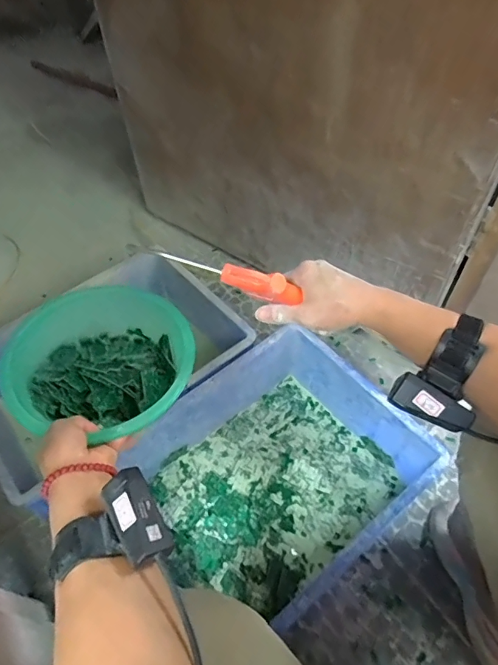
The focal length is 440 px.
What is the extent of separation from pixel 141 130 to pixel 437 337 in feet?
3.082

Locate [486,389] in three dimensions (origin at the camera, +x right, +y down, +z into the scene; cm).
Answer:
(20.7, 5.0, 39.4)

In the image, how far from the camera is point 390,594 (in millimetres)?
719

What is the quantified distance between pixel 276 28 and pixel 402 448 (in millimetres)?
718

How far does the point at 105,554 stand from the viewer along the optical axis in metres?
0.344

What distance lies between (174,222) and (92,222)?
310 millimetres

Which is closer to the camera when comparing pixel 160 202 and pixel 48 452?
pixel 48 452

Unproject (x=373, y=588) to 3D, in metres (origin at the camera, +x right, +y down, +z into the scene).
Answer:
(0.197, 0.406, 0.726)

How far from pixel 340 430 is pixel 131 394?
454mm

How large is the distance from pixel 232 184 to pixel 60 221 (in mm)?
676

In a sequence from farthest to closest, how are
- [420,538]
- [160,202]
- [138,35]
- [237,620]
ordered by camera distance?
[160,202] → [138,35] → [420,538] → [237,620]

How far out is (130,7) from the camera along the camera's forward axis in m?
0.864

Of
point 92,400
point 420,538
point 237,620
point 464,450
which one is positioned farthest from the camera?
point 420,538

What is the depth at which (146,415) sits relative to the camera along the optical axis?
500mm

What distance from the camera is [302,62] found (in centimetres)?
71.3

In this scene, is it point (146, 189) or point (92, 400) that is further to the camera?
point (146, 189)

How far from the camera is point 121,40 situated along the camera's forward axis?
92.8 centimetres

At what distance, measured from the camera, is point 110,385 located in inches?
21.89

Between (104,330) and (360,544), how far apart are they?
1.515ft

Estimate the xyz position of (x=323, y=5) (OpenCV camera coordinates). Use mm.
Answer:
(110, -480, 637)

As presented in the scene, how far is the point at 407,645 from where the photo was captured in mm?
680

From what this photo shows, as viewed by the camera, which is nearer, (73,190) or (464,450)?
(464,450)

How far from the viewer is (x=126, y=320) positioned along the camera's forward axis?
636mm
